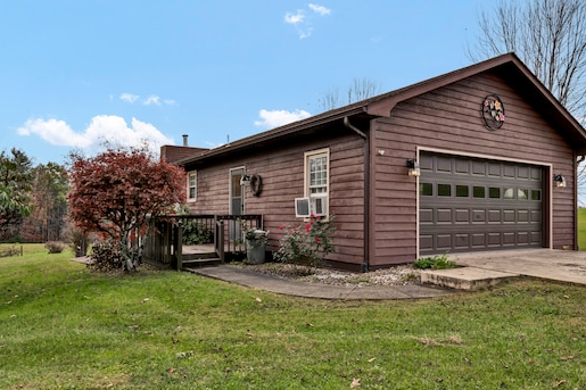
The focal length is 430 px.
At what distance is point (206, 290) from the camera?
21.4 feet

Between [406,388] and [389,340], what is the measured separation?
101 centimetres

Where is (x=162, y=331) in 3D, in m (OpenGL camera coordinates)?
(-1.33, -1.39, -4.49)

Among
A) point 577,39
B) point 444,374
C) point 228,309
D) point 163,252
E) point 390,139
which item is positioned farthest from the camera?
point 577,39

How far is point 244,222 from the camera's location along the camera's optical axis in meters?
10.4

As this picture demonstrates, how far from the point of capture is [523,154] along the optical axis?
10472 millimetres

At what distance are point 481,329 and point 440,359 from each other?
43.2 inches

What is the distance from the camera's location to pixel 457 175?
30.7 ft

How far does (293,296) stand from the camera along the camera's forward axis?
600 centimetres

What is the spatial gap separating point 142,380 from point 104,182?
18.1 ft

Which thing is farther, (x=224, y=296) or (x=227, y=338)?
(x=224, y=296)

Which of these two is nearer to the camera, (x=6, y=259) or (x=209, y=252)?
(x=209, y=252)

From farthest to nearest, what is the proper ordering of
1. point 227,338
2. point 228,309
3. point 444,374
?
1. point 228,309
2. point 227,338
3. point 444,374

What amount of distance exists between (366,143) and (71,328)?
17.5 ft

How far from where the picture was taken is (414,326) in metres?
4.26

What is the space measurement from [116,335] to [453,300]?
3953mm

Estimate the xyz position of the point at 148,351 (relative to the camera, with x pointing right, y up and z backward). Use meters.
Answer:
(-1.23, -1.34, -3.78)

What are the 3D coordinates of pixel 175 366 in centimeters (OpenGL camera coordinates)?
(-89, -131, -336)

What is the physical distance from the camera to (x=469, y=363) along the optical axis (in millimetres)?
3203

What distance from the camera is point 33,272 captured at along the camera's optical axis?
1029 cm

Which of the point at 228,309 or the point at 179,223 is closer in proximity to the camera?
the point at 228,309

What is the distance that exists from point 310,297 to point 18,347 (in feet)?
10.7

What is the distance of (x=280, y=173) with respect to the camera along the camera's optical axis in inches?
403
